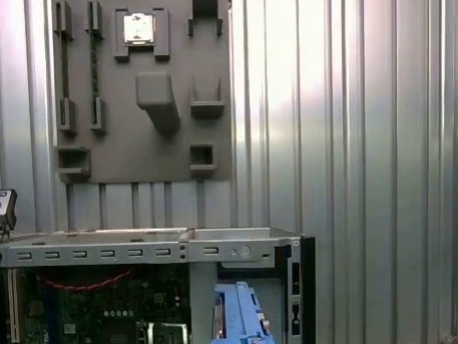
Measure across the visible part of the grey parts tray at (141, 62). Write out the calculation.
Real size ≈ 20.2 cm
Edges: (55, 89), (229, 83)
Apparent size = √((229 - 55)² + (89 - 83)²) = 174 px
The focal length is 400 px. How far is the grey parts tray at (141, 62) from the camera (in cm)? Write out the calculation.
Distance = focal length × real size / apparent size = 400 × 20.2 / 174 = 46.4 cm
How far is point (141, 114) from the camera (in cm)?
46.9
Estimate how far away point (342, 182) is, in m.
0.486
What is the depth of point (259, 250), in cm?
31.5
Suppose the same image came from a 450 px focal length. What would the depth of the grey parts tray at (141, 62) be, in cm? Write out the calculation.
Distance = focal length × real size / apparent size = 450 × 20.2 / 174 = 52.2 cm
